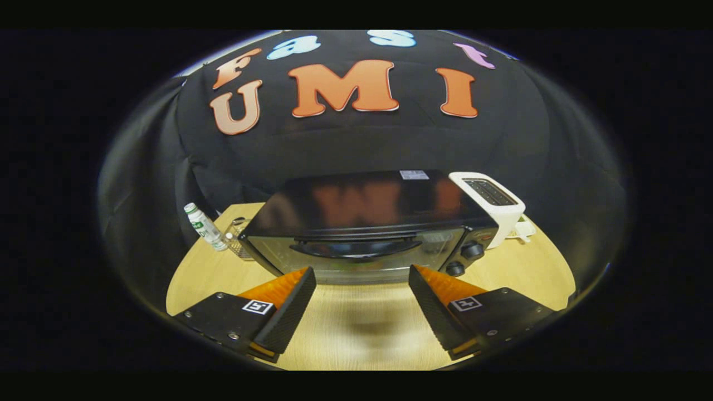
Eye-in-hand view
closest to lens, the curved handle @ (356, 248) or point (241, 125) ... the curved handle @ (356, 248)
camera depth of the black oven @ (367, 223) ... 23.5 cm
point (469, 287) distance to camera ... 9.6 cm
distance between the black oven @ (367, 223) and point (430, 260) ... 12.5 cm
